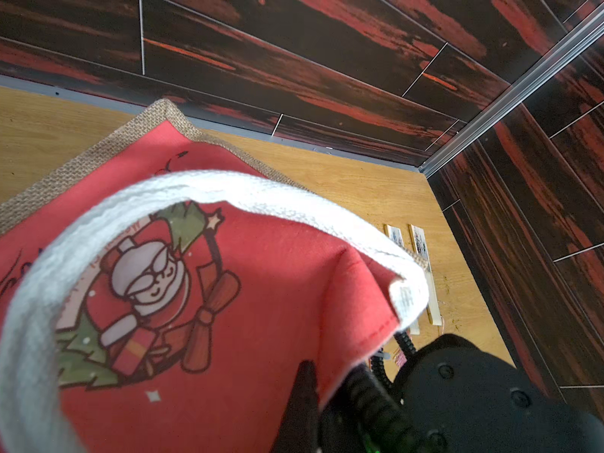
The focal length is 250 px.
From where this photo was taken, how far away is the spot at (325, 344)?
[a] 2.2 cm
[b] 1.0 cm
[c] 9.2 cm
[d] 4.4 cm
[c] 9.2 cm
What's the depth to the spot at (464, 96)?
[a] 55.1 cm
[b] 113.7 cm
[a] 55.1 cm
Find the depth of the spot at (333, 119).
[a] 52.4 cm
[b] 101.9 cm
[a] 52.4 cm
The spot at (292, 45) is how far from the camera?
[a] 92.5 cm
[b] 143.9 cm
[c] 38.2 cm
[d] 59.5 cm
[c] 38.2 cm
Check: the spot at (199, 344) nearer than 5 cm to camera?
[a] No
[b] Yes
[a] No
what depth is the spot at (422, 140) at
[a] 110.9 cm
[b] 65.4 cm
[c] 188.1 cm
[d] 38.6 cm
[b] 65.4 cm
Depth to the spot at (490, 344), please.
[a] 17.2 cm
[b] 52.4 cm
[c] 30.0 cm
[b] 52.4 cm
